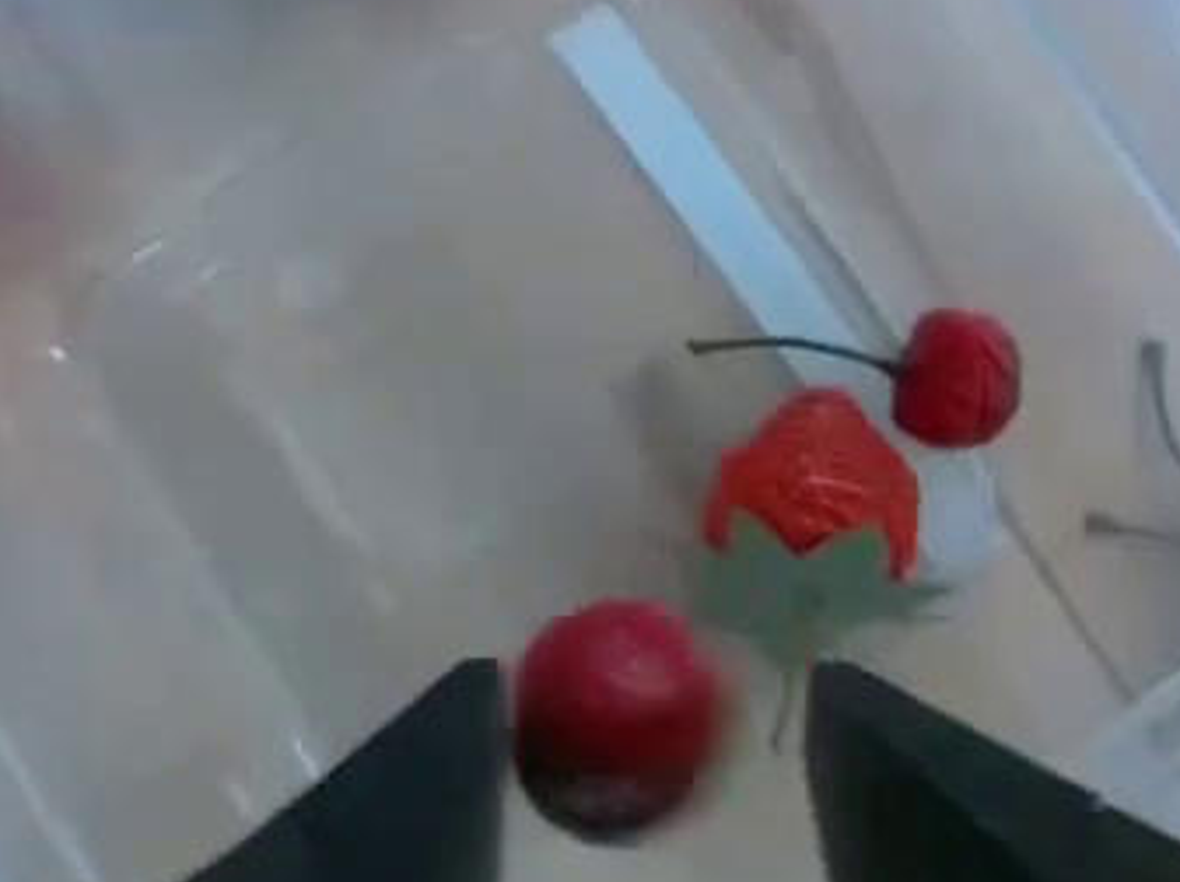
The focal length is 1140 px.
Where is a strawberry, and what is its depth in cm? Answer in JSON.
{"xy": [810, 488], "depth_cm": 17.3}
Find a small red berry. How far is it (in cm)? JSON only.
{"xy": [618, 719], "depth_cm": 10.7}
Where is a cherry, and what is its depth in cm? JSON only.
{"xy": [961, 376], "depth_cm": 18.6}
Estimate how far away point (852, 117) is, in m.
0.209
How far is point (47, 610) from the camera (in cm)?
19.4
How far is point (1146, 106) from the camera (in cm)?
21.2
